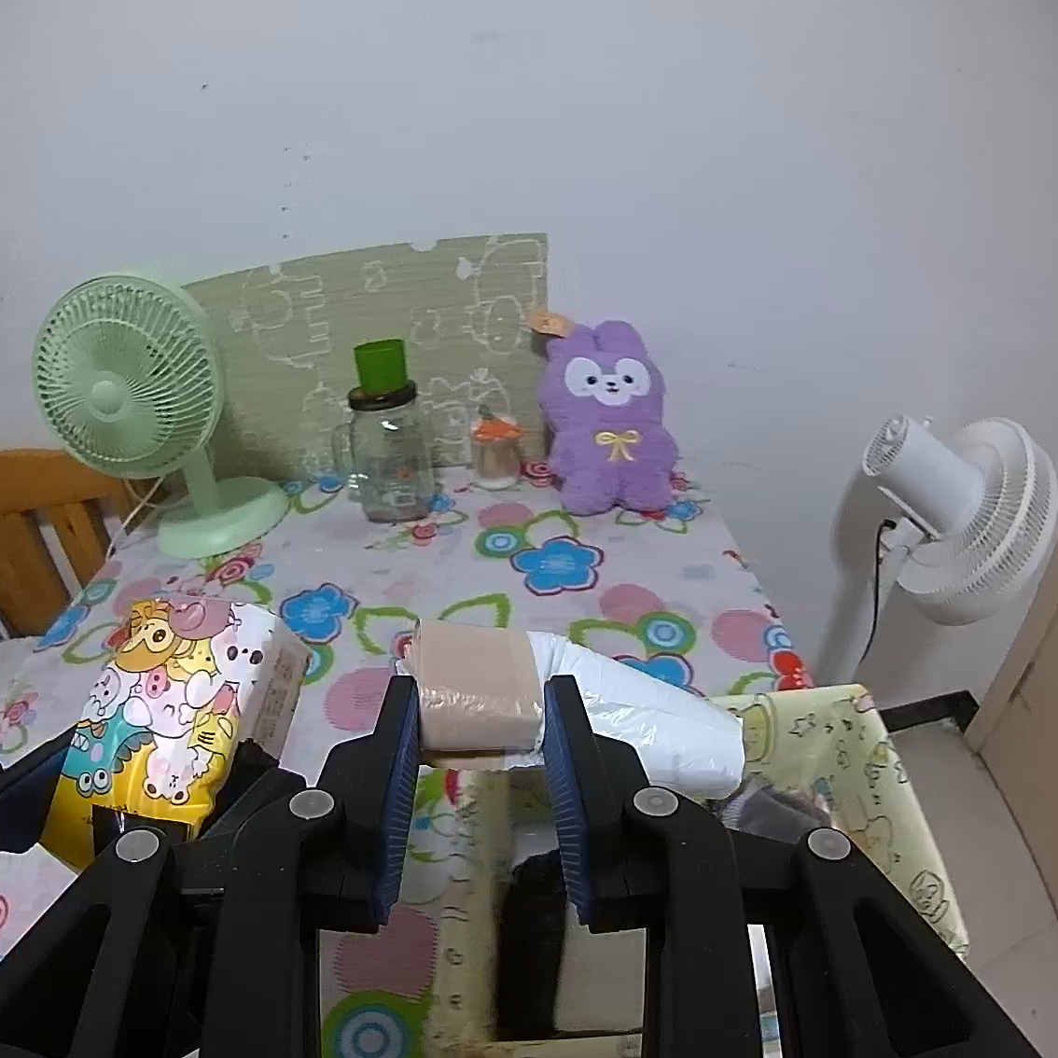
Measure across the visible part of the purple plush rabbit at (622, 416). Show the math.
Real size ≈ 12.1 cm
Opposite edges: (551, 427), (662, 411)
Apparent size = √((662 − 551)² + (427 − 411)²) = 112 px
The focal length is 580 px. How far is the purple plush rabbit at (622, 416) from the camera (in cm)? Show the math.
Depth = focal length × real size / apparent size = 580 × 12.1 / 112 = 62.7 cm
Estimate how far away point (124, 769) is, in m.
0.101
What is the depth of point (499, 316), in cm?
63.3
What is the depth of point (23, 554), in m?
0.778
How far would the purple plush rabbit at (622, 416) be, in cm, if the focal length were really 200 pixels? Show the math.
Depth = focal length × real size / apparent size = 200 × 12.1 / 112 = 21.6 cm
